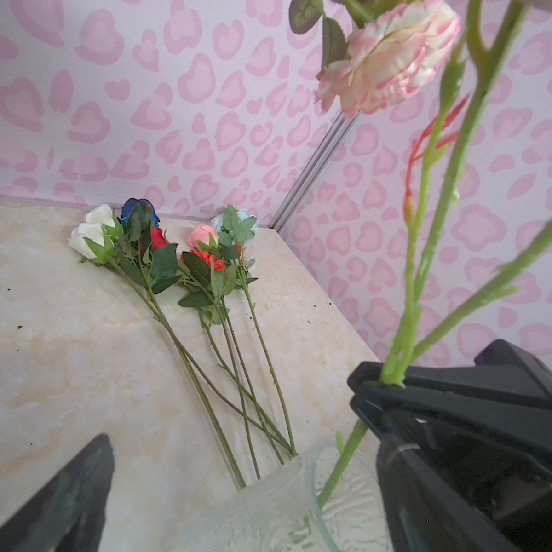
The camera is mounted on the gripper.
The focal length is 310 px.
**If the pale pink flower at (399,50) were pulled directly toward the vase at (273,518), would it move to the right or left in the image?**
left

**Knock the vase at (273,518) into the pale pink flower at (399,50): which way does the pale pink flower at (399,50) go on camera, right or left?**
right

